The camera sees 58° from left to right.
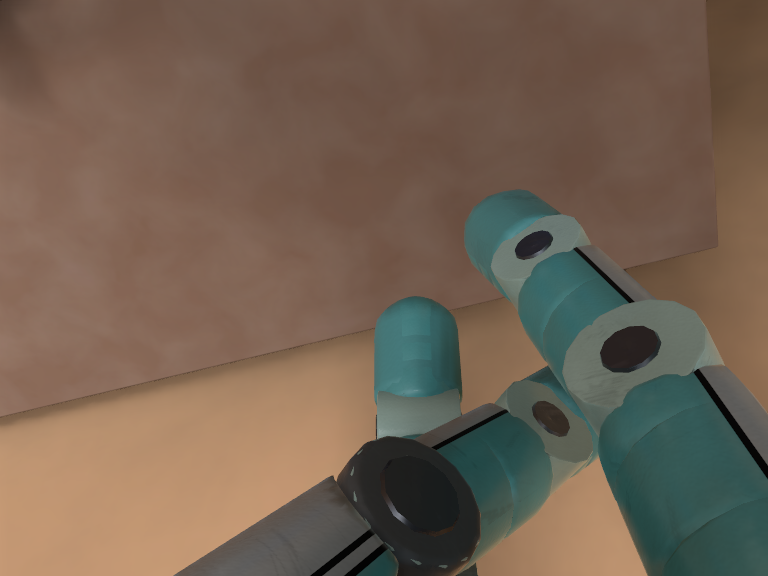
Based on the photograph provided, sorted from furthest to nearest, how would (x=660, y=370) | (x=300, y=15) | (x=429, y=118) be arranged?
1. (x=429, y=118)
2. (x=300, y=15)
3. (x=660, y=370)

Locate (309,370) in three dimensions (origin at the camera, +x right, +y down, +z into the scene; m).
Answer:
(-0.061, 0.067, 0.564)

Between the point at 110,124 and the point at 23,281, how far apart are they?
0.473 feet

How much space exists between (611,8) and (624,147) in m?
0.082

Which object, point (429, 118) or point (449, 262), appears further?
point (449, 262)

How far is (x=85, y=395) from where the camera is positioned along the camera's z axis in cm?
54.1

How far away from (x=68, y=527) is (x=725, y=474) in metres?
0.537

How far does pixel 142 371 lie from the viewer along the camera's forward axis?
1.721 ft

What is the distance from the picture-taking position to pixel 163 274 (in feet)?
1.550

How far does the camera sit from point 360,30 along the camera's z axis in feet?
1.234

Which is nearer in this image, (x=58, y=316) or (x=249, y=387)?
(x=58, y=316)

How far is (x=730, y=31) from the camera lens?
838 mm

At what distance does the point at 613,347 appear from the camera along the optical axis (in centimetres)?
8.4

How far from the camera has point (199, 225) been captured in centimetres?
44.9

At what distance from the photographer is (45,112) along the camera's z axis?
40.7cm

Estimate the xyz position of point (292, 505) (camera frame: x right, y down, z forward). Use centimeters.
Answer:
(-1.0, 2.4, 7.6)

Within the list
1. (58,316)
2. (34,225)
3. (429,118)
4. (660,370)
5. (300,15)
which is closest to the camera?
(660,370)

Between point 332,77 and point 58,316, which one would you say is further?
point 58,316

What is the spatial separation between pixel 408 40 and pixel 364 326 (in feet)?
0.663

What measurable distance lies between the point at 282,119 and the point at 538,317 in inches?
13.08

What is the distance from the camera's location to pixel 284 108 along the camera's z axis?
402mm

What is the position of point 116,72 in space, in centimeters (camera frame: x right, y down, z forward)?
(-15.2, -12.2, 39.2)

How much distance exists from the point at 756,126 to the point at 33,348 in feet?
2.149
